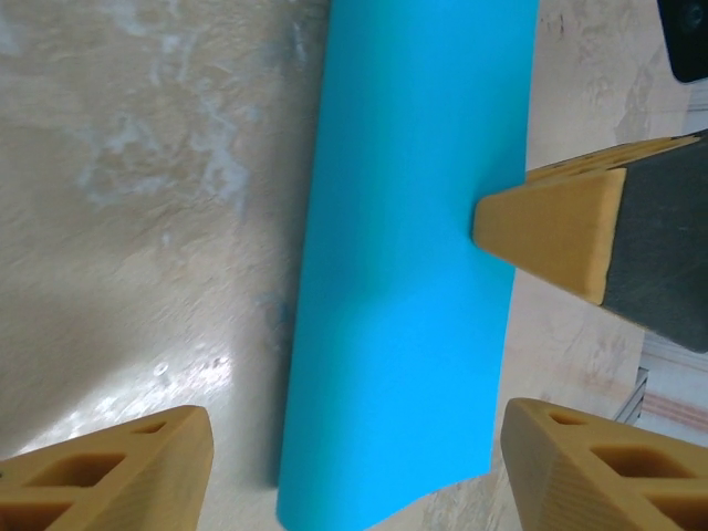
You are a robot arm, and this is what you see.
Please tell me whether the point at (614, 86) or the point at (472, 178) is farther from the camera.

point at (614, 86)

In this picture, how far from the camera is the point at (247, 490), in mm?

140

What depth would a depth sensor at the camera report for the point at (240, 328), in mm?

127

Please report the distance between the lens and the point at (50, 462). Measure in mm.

68

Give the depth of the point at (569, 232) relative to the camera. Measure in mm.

113

